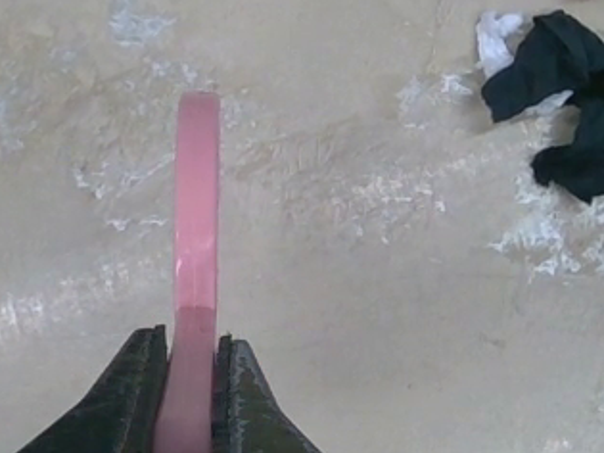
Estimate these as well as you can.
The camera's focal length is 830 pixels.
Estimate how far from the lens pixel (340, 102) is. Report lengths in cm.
Pixel (340, 102) sits about 39.3 cm away.
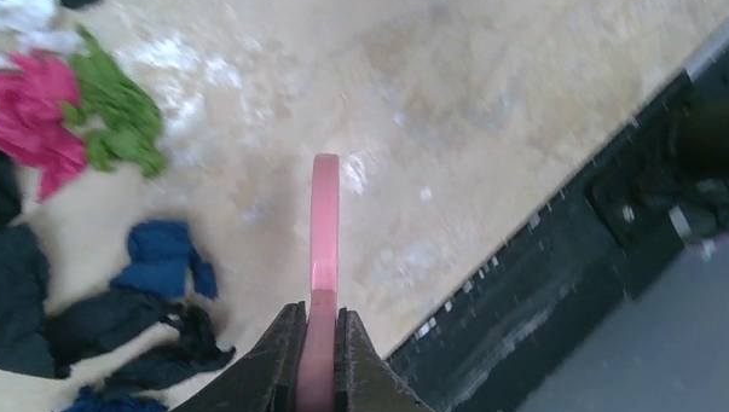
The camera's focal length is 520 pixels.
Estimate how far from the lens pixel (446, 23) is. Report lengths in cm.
Pixel (446, 23) sits about 34.3 cm away.
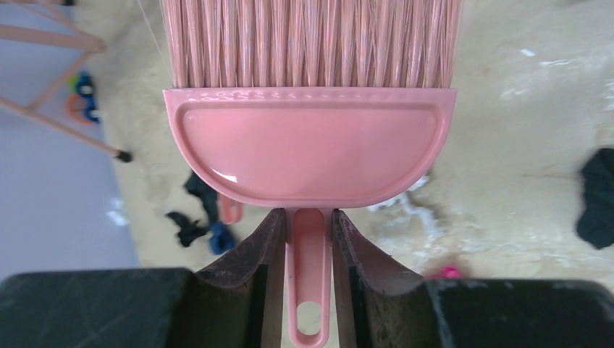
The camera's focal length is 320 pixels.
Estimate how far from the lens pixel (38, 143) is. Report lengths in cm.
Pixel (38, 143) sits about 58.5 cm away.
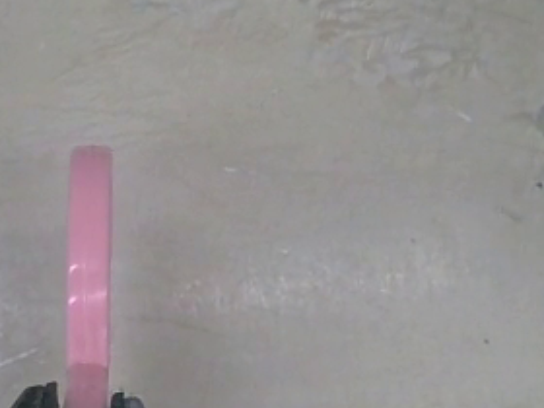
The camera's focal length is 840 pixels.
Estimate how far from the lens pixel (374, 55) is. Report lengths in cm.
Pixel (374, 55) sits about 38.1 cm away.
